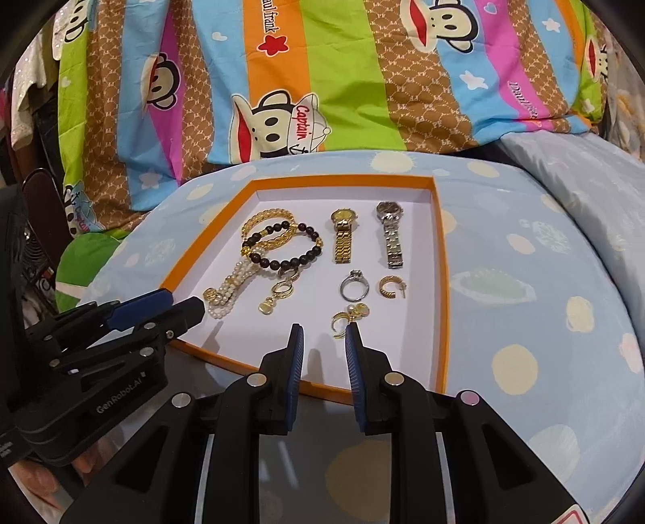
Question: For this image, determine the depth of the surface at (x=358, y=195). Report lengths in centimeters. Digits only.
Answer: 26.1

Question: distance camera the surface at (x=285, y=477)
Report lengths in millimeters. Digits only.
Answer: 97

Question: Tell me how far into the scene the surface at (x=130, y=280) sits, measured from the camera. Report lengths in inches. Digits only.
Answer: 9.6

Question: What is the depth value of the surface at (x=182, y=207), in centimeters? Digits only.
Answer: 34.6

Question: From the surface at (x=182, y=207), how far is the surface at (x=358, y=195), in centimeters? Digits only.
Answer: 27.8

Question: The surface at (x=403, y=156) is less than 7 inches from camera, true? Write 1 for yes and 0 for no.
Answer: 0

